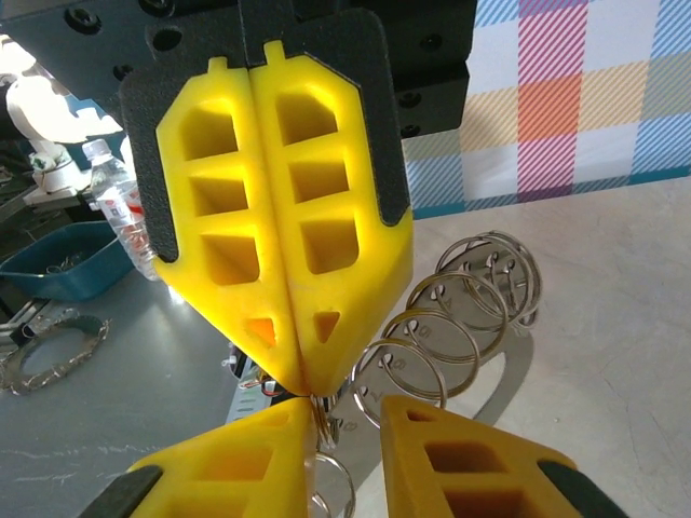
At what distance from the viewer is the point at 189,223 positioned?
8.0cm

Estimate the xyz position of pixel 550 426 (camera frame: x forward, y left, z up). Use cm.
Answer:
(35.4, -17.6, -14.0)

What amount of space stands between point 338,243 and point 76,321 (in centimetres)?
69.9

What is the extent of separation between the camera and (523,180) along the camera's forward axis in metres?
0.694

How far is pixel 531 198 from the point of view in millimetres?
711

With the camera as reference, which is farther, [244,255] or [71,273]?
[71,273]

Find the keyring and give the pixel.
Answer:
[464,313]

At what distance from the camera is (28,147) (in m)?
1.103

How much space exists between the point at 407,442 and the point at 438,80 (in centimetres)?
9.7

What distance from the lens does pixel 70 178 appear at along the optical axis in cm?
114.3

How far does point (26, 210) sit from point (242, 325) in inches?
164.60

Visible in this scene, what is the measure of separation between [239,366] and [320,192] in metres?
0.449

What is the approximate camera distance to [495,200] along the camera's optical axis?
2.354 ft

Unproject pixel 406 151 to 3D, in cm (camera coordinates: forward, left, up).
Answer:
(67.8, -10.5, 17.4)

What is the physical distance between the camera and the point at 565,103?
0.621 m

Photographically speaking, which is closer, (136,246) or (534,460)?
(534,460)

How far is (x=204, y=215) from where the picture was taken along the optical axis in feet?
0.269

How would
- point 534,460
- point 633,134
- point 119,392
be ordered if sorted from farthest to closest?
point 633,134 > point 119,392 > point 534,460
